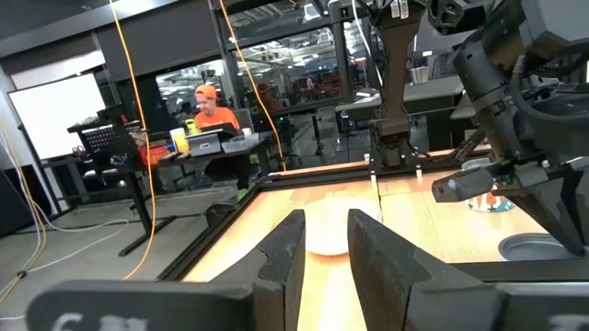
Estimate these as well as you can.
distance camera the person at (210, 114)
[feet] Digits only. Answer: 8.2
Would you say the surface at (136, 259) or the surface at (203, 29) is farther from the camera? Answer: surface at (203, 29)
Need depth of the surface at (401, 191) from the camera. [feet] Digits only. Answer: 2.1
What's the straight distance from the surface at (529, 108) over to the person at (210, 114)? [feet] Digits only. Answer: 8.1
How far does the surface at (40, 40) lie from the point of view of this shot? [feet] Digits only. Answer: 11.5
What's the depth of the surface at (217, 271) in this frame? [feet] Digits only. Answer: 1.6
For this image, is the surface at (284, 267) less than 0.28 ft away from the camera? True or false? Answer: true
In this picture, how far from the camera is the surface at (529, 108)? [feet] Digits only. Answer: 0.8
